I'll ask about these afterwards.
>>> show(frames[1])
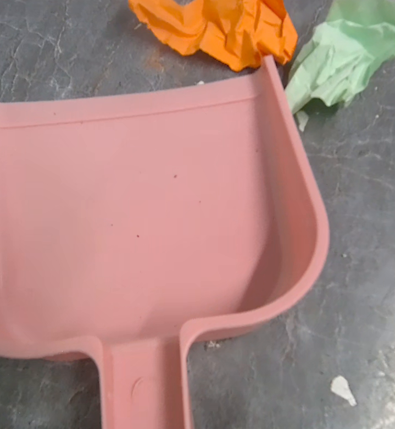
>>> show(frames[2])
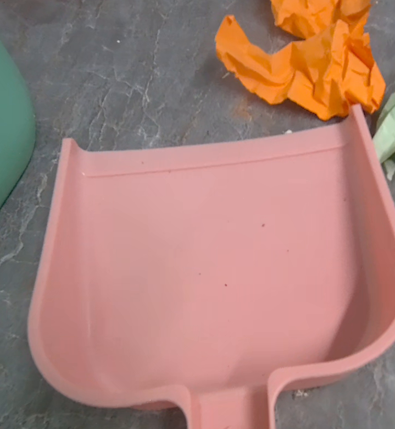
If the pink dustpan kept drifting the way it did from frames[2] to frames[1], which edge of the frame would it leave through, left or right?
left
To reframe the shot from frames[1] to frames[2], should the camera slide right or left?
left
